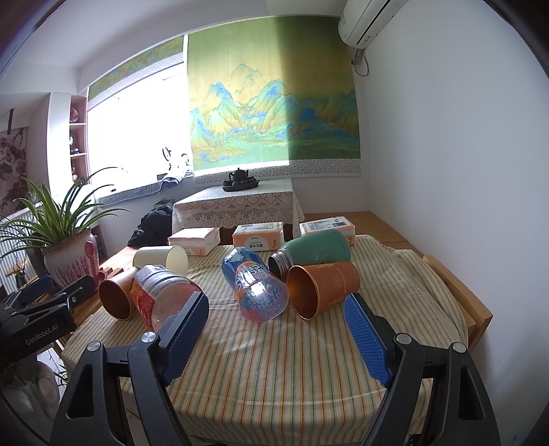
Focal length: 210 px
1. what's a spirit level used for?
checking if something's level
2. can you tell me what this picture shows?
a bright room seen past dark gripper fingers, with cups, bottles and small boxes set out on a table.
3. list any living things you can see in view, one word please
plant
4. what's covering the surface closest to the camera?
a striped cloth
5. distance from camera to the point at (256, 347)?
22.4 centimeters
